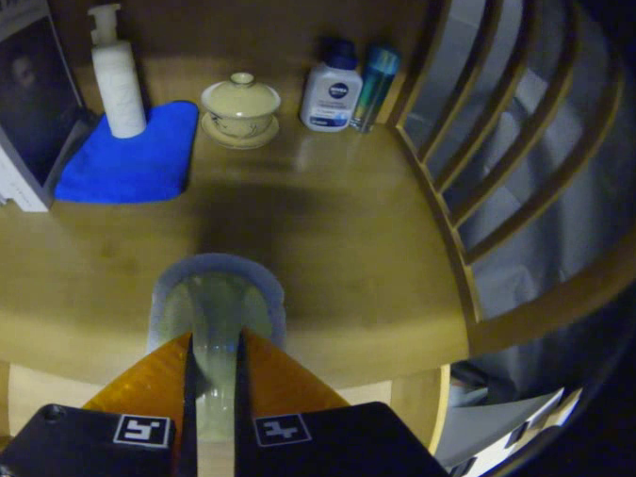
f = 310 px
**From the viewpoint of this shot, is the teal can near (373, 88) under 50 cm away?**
Yes

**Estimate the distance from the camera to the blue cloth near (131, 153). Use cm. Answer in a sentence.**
Relative to the camera, the blue cloth near (131, 153) sits at a depth of 27.1 cm.

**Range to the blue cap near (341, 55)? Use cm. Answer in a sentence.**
The estimated depth of the blue cap near (341, 55) from the camera is 28.4 cm.

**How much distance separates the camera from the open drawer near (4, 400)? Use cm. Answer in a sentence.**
From the lens, the open drawer near (4, 400) is about 17.0 cm away.

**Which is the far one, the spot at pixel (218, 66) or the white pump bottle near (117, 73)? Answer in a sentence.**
Comparing how far the spot at pixel (218, 66) and the white pump bottle near (117, 73) are from the camera, the farther is the spot at pixel (218, 66).

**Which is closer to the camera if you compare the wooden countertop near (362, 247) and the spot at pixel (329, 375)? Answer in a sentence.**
Comparing the wooden countertop near (362, 247) with the spot at pixel (329, 375), the nearer to the camera is the spot at pixel (329, 375).

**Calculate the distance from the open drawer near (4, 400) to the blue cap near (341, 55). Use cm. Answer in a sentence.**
From the open drawer near (4, 400) to the blue cap near (341, 55) it is 61.8 cm.

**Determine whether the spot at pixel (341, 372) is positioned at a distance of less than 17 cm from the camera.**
No

